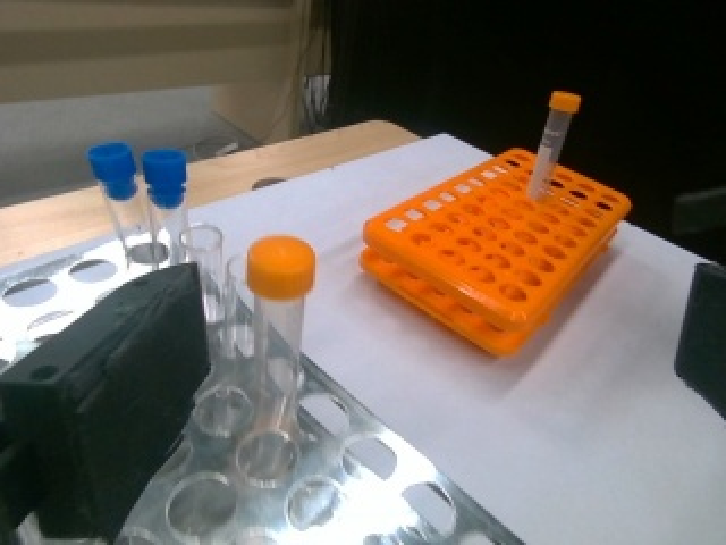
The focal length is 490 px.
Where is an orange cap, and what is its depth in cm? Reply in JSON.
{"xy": [282, 257], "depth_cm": 14.8}
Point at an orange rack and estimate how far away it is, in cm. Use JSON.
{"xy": [479, 253], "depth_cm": 32.4}
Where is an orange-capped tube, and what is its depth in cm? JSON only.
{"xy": [566, 101], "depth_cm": 36.3}
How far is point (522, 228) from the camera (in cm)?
36.0
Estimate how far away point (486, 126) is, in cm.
128.6
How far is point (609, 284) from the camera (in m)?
0.410
